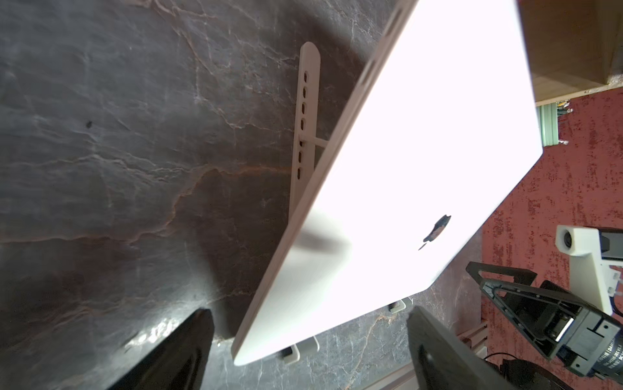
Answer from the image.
[INFO] more distant of pixel x=79, y=254 / pixel x=234, y=245: pixel x=234, y=245
[INFO] pixel x=265, y=132 depth value (cm): 17
[INFO] depth to pixel x=134, y=13 (cm): 12
